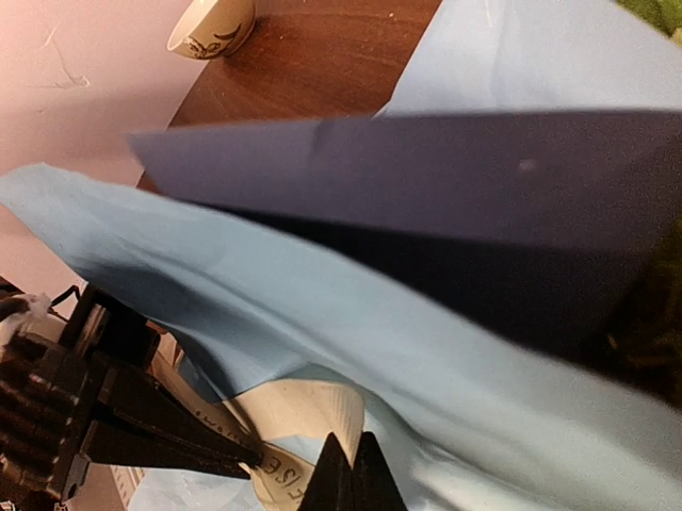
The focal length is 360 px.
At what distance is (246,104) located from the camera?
0.300 meters

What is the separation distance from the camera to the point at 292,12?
0.307 m

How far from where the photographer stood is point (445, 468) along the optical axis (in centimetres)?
11.1

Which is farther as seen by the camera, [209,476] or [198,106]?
[198,106]

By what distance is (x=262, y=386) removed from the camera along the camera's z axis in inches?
5.81

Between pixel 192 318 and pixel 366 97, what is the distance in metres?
0.165

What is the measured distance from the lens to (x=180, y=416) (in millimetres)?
133

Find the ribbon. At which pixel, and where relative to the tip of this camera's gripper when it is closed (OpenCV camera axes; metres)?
[311, 409], offset (-0.016, 0.008, 0.043)

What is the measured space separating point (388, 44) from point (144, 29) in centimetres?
36.6

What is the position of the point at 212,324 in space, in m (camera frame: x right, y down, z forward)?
(-0.051, 0.027, 0.130)

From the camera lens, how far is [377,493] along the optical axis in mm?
62

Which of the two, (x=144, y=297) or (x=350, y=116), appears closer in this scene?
(x=144, y=297)

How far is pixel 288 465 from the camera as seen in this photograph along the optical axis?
5.53 inches

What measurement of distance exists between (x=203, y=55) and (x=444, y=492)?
42.6 centimetres

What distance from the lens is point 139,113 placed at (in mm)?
421

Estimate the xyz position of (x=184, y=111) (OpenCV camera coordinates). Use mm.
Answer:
(-201, -177, 396)

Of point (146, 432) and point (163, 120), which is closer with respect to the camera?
point (146, 432)

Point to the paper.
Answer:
[320, 309]

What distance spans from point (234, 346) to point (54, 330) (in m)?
0.087
